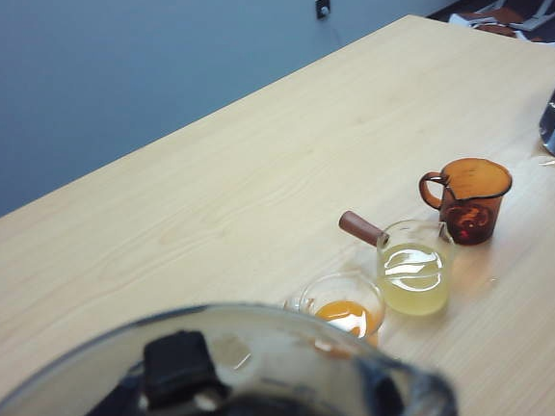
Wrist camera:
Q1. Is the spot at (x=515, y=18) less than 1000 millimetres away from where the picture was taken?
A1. no

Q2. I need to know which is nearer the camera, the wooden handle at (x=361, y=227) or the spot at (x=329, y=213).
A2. the wooden handle at (x=361, y=227)

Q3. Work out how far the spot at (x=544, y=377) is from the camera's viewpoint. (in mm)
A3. 306 millimetres

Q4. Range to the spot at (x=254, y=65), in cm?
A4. 194.7 centimetres

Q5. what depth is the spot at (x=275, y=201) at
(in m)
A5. 0.489 metres

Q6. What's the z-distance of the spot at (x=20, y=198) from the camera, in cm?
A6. 156.4 centimetres

